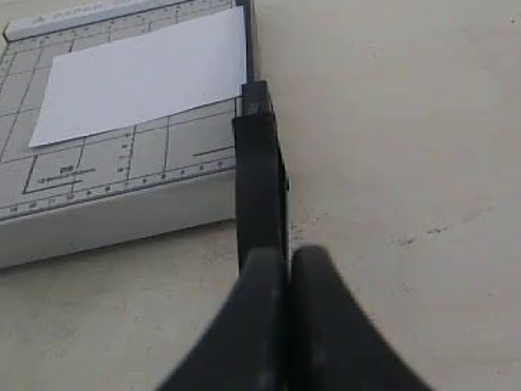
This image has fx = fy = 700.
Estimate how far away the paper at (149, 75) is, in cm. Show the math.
True size ≈ 13.2 cm
Edges: (42, 105), (243, 50)
Size in pixels = √((243 - 42)² + (105 - 50)²) = 208 px
Depth = focal length × true size / size in pixels = 700 × 13.2 / 208 = 44.4 cm
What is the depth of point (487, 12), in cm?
48.8
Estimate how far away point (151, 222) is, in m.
0.369
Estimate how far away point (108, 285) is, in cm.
36.3
